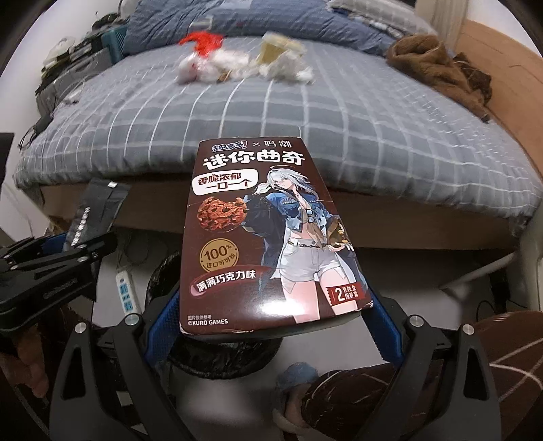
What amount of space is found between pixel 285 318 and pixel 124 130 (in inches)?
12.62

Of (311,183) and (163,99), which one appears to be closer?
(311,183)

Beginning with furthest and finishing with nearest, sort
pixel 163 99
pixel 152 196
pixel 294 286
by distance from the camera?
pixel 152 196 → pixel 163 99 → pixel 294 286

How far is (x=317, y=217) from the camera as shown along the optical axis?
4.56 inches

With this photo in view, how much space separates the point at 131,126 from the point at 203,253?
26.4cm

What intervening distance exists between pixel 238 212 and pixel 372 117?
248mm

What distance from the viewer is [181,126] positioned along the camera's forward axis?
0.227 meters

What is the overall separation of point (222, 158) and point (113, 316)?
76.2cm

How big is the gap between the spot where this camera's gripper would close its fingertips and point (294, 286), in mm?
41

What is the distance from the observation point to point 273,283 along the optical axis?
90 mm

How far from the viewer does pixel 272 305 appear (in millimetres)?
84

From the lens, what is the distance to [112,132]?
225 mm

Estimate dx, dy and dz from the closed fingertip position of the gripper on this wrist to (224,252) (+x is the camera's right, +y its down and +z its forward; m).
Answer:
(-0.027, -0.021, -0.030)

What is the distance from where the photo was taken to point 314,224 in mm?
113

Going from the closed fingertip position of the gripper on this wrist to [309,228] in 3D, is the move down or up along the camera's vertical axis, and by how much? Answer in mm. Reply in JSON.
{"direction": "up", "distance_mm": 33}

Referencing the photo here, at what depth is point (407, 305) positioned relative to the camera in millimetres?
593

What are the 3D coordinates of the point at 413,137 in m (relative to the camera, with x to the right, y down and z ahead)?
(0.198, -0.122, 0.238)

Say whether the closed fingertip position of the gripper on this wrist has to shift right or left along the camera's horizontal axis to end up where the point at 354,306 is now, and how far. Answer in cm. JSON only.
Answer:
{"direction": "right", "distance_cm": 3.4}

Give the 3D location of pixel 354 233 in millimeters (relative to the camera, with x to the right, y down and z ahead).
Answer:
(152, 25, 389)

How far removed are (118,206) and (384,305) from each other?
0.216 metres

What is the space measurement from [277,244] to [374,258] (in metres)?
0.694

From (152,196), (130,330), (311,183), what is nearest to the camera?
(130,330)

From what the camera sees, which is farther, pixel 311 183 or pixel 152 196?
pixel 152 196

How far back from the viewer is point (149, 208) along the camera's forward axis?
359 millimetres

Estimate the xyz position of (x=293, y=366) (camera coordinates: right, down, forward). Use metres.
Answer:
(0.048, 0.404, 0.479)

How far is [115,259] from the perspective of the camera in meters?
0.630

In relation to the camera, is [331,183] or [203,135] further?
[331,183]
